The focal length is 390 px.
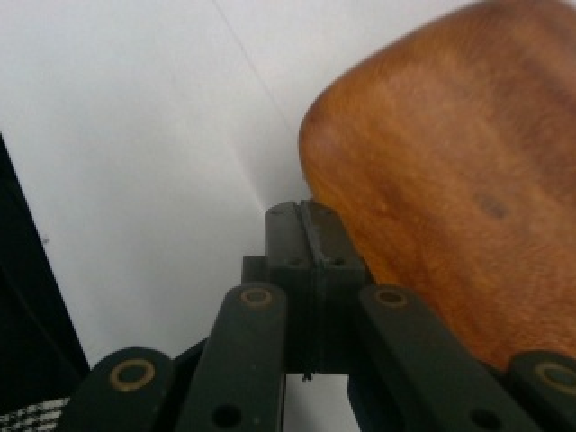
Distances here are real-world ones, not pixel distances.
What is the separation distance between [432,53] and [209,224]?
9.4cm

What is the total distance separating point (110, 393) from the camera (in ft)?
0.17

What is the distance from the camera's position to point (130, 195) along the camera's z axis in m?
0.15

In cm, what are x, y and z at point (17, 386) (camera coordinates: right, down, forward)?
(-11.9, 7.5, 16.2)

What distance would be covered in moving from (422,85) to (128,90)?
120 millimetres

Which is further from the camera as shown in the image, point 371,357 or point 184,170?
point 184,170

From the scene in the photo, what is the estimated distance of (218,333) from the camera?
0.197ft

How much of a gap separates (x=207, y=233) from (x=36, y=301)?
0.10 m

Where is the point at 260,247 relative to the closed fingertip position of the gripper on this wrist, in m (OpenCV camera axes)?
(-0.012, 0.005, 0.033)

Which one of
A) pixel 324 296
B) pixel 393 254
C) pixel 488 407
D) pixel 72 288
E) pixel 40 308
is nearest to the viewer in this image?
pixel 488 407

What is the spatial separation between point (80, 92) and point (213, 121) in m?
0.06

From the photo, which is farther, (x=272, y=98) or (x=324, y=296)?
(x=272, y=98)

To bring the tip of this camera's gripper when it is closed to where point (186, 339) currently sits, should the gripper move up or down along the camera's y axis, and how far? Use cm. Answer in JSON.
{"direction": "down", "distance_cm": 3.9}

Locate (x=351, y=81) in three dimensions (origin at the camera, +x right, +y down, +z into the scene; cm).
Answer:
(1.6, -3.4, 10.0)

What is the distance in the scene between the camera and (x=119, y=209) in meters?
0.15

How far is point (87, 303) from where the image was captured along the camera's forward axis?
14.7 cm

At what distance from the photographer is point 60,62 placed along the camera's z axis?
164 mm

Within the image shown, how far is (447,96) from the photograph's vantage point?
9.4 cm

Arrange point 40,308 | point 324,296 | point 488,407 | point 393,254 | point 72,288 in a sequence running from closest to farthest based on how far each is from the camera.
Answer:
point 488,407 < point 324,296 < point 393,254 < point 72,288 < point 40,308

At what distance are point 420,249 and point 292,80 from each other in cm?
9.1

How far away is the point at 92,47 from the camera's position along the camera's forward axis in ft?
0.54

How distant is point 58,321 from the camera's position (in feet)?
0.57

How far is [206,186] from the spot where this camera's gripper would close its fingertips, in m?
0.05

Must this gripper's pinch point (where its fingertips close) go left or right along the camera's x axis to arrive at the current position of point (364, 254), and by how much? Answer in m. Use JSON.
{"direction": "right", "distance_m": 0.017}

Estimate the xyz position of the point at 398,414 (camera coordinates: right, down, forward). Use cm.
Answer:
(1.6, 2.9, 5.7)

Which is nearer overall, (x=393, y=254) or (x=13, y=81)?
(x=393, y=254)

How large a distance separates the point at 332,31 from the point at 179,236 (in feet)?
0.33
